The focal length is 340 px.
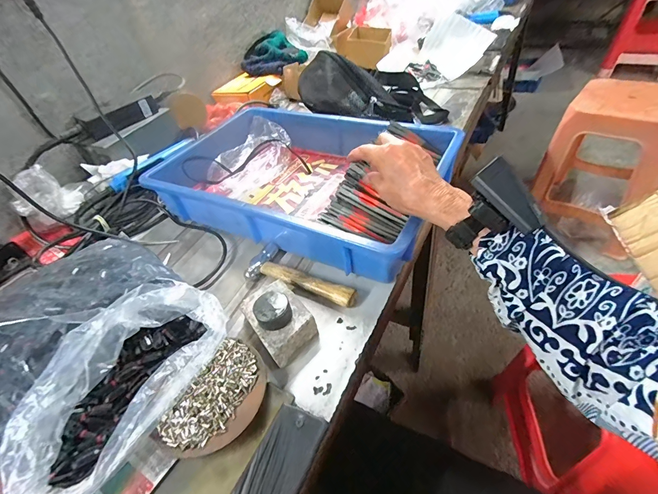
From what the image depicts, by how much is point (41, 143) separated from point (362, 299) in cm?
60.5

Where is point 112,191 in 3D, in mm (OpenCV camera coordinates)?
(-363, -94, 576)

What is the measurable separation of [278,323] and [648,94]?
1374 mm

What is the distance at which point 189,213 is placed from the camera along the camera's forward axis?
550 mm

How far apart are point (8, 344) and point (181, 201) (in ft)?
0.866

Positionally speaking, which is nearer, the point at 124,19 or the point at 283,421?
the point at 283,421

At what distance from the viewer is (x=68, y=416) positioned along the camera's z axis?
0.327 metres

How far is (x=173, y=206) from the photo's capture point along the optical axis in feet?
1.802

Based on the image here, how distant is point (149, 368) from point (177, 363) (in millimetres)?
48

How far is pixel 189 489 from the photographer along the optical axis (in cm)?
28.6

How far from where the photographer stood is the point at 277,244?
0.478 m

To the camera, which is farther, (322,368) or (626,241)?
(626,241)

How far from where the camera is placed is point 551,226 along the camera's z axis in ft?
4.516

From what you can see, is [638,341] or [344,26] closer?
[638,341]

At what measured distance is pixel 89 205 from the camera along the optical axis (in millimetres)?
561

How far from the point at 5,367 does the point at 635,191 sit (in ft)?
5.320

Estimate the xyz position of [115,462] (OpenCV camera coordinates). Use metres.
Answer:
(-0.182, 0.184, 0.293)

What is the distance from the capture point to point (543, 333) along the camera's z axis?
1.050ft

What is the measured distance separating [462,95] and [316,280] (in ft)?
2.118

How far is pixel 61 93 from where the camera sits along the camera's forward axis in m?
0.598

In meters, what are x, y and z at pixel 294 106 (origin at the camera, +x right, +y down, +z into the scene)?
(-0.090, -0.364, 0.887)

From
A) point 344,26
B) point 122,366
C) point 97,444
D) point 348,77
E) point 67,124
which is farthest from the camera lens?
point 344,26

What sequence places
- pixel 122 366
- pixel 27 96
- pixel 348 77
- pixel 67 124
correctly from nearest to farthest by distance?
pixel 122 366
pixel 27 96
pixel 67 124
pixel 348 77
